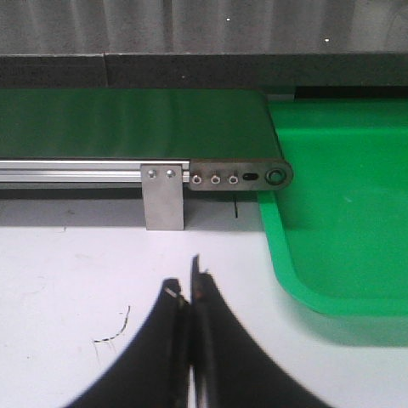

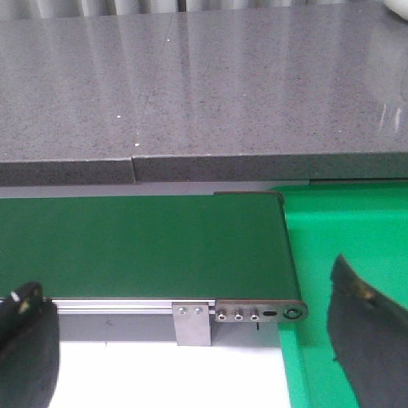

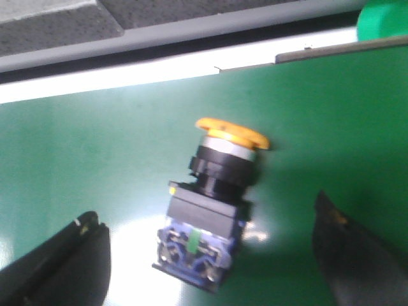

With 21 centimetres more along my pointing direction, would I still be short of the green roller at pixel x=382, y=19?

No.

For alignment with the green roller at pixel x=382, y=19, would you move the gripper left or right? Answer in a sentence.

The side of the gripper that the green roller at pixel x=382, y=19 is on is the right.

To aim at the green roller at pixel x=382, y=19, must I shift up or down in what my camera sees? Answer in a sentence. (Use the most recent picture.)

In the camera picture, the vertical way to aim at the green roller at pixel x=382, y=19 is up.

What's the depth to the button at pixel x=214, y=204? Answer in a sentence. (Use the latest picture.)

Along the camera's viewing axis, the button at pixel x=214, y=204 is 13.7 centimetres out.

